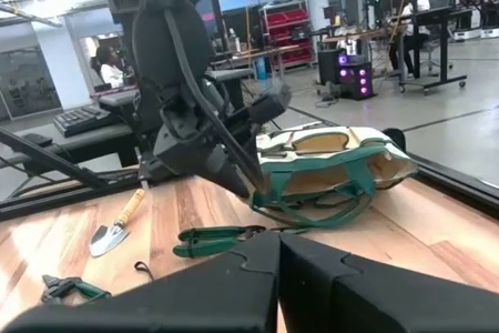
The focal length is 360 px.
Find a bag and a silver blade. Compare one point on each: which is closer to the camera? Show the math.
Bag: pixel (327, 165), depth ~ 44.0 cm
Silver blade: pixel (108, 241), depth ~ 52.4 cm
Comparison: 44.0 < 52.4
Answer: bag
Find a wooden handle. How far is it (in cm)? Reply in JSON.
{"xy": [123, 218], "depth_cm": 57.6}
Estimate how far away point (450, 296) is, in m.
0.05
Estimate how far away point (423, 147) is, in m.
2.90
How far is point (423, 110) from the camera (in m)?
3.78
